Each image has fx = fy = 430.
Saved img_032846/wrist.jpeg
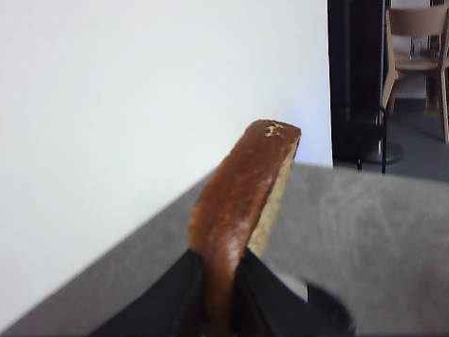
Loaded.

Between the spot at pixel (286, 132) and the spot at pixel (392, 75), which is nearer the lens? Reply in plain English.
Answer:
Going with the spot at pixel (286, 132).
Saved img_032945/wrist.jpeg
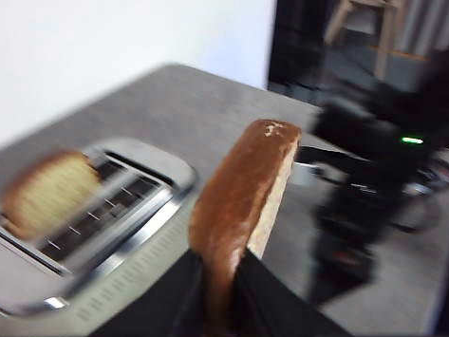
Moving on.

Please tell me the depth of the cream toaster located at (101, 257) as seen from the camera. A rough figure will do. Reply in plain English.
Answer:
Roughly 39 cm.
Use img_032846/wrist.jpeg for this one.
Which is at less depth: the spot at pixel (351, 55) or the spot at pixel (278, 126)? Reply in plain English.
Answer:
The spot at pixel (278, 126) is closer.
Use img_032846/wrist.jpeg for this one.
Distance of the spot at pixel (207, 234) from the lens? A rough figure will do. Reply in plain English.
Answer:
Approximately 11 cm.
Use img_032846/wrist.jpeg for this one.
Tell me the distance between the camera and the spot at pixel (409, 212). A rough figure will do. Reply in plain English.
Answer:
I'd estimate 76 cm.
